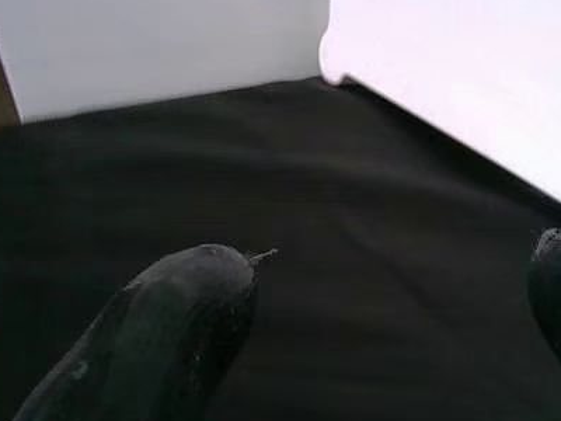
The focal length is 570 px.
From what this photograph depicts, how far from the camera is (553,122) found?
36.3cm

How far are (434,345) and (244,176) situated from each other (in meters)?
0.209

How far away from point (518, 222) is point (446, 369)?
143 millimetres

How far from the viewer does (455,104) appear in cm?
46.2

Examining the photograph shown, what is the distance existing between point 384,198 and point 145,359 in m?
0.346

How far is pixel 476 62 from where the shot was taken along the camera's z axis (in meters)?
0.428

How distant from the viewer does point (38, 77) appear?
0.551m

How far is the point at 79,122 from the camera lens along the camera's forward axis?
526 millimetres

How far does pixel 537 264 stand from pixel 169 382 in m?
0.065

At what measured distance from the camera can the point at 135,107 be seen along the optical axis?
0.557 meters

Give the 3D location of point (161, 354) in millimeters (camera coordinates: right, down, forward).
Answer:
(-13, 16, 66)

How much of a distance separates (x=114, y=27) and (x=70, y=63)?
52 mm

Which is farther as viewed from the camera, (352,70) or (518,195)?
(352,70)

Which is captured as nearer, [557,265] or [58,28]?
[557,265]

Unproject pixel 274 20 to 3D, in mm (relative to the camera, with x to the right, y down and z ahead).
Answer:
(-5, -190, 583)

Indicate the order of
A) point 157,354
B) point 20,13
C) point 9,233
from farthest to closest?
point 20,13, point 9,233, point 157,354

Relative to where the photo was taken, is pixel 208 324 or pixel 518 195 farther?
pixel 518 195

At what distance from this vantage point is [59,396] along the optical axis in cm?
6.2

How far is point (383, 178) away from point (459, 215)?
6.8 centimetres

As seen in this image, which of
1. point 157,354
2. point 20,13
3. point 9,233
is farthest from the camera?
point 20,13

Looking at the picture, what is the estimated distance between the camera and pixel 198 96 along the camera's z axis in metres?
0.579

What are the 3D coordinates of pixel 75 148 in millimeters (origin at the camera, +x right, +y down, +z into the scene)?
(-165, -50, 485)

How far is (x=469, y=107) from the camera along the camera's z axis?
447 mm
